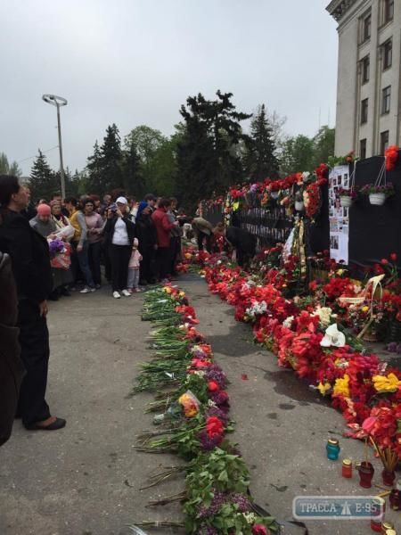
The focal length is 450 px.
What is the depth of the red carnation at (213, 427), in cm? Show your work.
Endpoints: (213, 416), (213, 438)
Actual size ≈ 16.9 cm
Size in pixels = 438 - 416 = 22 px
Depth = focal length · actual size / size in pixels = 450 · 16.9 / 22 = 345.7 cm
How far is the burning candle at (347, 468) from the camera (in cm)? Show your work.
Endpoints: (347, 459), (346, 478)
Actual size ≈ 13.5 cm
Size in pixels = √((347 - 346)² + (478 - 459)²) = 19 px
Depth = focal length · actual size / size in pixels = 450 · 13.5 / 19 = 319.7 cm
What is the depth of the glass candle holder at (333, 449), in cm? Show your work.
Endpoints: (333, 438), (333, 461)
Actual size ≈ 16.7 cm
Size in pixels = 461 - 438 = 23 px
Depth = focal length · actual size / size in pixels = 450 · 16.7 / 23 = 326.7 cm
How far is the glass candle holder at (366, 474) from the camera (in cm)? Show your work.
Endpoints: (364, 460), (368, 488)
Actual size ≈ 18.7 cm
Size in pixels = √((368 - 364)² + (488 - 460)²) = 28 px
Depth = focal length · actual size / size in pixels = 450 · 18.7 / 28 = 300.5 cm
